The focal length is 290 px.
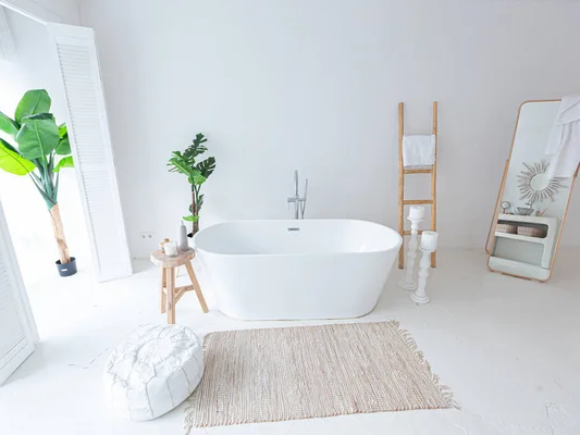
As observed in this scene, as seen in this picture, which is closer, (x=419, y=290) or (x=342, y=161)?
(x=419, y=290)

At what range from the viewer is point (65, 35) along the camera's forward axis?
2039mm

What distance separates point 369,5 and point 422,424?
9.43 feet

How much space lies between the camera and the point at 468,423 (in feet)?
4.25

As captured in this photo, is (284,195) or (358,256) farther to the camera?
(284,195)

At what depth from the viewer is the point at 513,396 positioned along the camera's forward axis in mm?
1429

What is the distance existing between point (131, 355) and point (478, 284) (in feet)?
8.38

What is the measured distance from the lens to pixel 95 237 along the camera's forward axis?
2.39 m

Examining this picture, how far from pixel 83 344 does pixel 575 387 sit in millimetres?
2723

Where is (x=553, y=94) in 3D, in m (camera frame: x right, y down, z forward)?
(2.35, -1.10, 2.66)

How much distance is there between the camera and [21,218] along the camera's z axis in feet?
8.05

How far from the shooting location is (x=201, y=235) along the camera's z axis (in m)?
2.13

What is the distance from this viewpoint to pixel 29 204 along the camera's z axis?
248cm

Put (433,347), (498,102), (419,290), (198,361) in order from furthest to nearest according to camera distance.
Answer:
(498,102) → (419,290) → (433,347) → (198,361)

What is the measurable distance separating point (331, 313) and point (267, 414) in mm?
798

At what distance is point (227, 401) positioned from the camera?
4.54 ft

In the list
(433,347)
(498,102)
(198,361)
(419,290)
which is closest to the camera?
(198,361)

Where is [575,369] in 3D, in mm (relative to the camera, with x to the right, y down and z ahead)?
(1519, 811, 1588)

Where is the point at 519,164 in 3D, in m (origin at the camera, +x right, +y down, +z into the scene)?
(1.93, -0.44, 2.49)

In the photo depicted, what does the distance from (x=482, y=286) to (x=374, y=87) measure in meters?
1.90

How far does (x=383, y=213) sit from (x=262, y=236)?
1261mm

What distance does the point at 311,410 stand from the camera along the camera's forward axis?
4.41 ft

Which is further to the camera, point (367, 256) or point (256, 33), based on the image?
point (256, 33)
